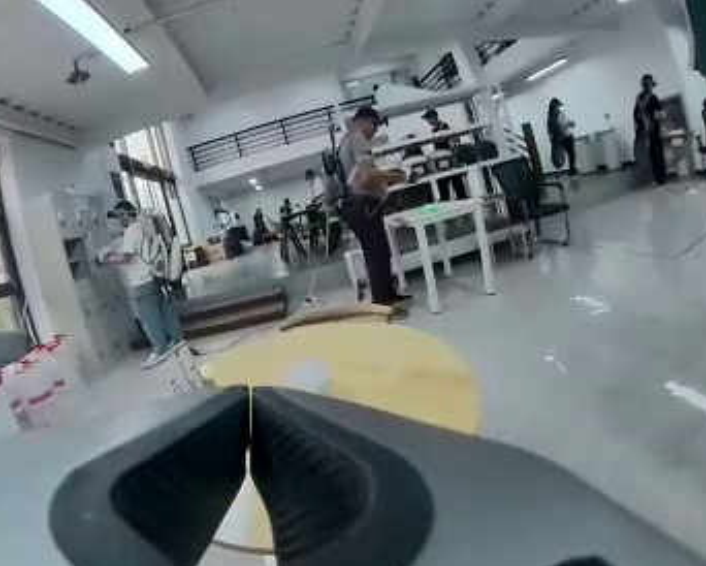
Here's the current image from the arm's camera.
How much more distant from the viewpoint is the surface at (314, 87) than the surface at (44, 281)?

It's 2.10 meters farther away.

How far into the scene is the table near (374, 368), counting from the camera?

0.61 meters.

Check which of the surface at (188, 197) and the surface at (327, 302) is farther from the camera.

The surface at (188, 197) sits farther back.

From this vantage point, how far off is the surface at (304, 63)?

Maybe 3.17 meters.

